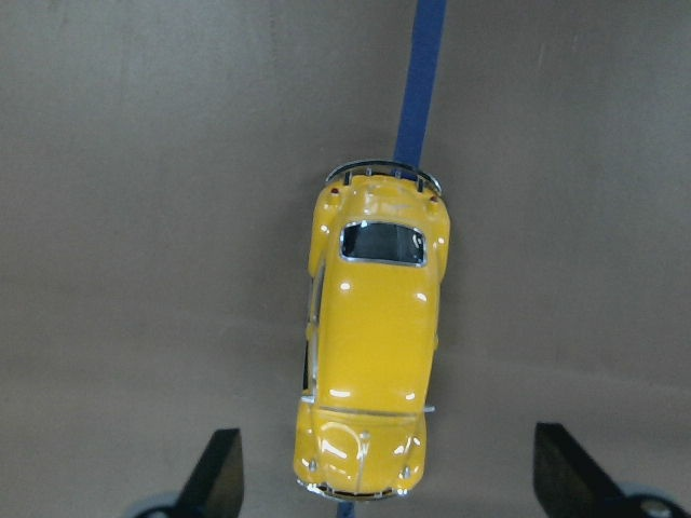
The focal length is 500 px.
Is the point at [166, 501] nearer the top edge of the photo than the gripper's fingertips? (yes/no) No.
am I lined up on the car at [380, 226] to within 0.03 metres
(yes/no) No.
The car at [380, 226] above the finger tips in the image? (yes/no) Yes.
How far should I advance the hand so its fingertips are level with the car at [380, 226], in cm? Looks like 0.8 centimetres.
